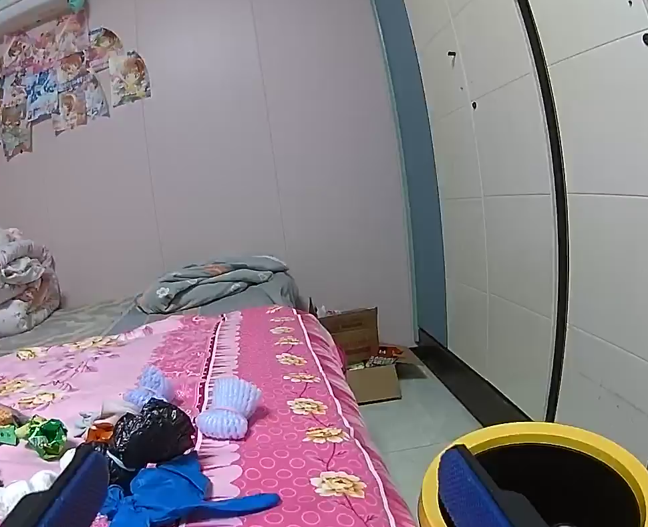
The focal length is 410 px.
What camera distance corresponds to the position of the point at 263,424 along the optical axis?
44.5cm

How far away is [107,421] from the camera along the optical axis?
1.354 ft

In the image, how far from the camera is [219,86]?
5.970 feet

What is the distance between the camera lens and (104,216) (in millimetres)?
1818

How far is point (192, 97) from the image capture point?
5.936 feet

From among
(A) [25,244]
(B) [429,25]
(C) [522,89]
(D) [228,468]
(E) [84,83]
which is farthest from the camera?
(E) [84,83]

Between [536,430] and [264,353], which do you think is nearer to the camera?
[536,430]

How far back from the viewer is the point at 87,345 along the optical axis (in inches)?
36.15

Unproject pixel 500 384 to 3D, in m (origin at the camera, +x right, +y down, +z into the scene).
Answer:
(0.598, 0.377, 1.239)

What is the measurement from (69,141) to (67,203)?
1.080 ft

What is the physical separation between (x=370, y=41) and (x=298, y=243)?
1120 millimetres

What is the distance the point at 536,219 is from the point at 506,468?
0.751 metres

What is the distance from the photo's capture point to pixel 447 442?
1301 mm

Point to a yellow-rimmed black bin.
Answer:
(540, 499)

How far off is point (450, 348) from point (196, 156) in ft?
4.706

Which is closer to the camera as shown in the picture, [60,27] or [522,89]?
[522,89]

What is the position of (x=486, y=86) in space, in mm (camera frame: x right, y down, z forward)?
(498, -550, 1101)

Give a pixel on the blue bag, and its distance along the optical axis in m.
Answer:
(159, 499), 0.262 m

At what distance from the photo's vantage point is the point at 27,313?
4.646 ft
